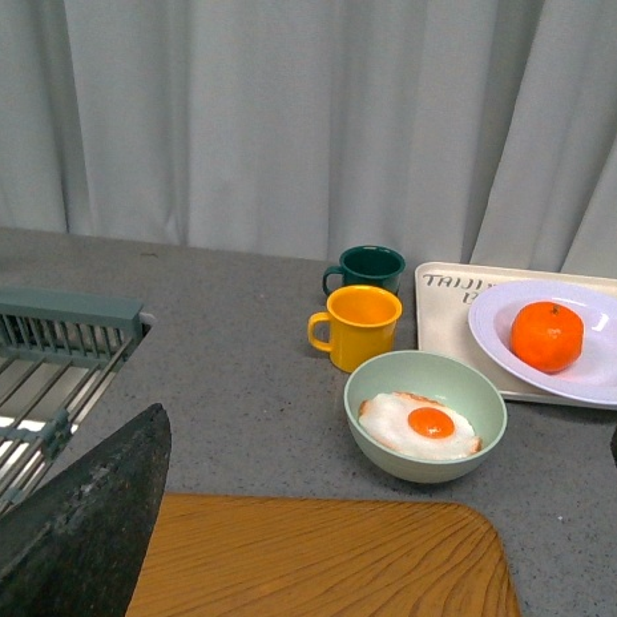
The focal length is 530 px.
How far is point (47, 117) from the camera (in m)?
0.706
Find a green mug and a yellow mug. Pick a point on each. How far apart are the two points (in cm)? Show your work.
Green mug: at (363, 265), depth ≈ 64.7 cm
Yellow mug: at (363, 313), depth ≈ 56.1 cm
Gap in the image plane ≈ 6.1 cm
Depth gap = 64.7 - 56.1 = 8.6 cm
Straight-line distance = √(gap in the image plane² + depth gap²) = √(6.1² + 8.6²) = 10.5 cm
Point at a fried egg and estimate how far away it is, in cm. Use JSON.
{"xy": [411, 424], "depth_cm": 45.3}
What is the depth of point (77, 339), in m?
0.646
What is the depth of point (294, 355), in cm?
57.1
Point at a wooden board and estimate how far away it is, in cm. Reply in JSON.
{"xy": [237, 565], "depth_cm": 35.0}
